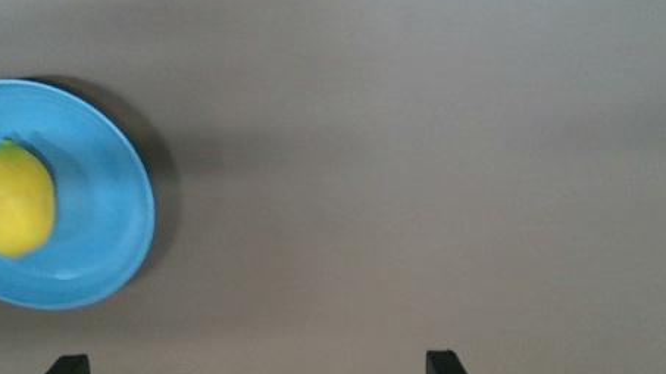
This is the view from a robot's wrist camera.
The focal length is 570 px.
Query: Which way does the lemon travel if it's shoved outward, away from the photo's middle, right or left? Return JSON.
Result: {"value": "left"}
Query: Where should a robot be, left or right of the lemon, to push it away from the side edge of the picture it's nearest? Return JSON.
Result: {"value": "left"}
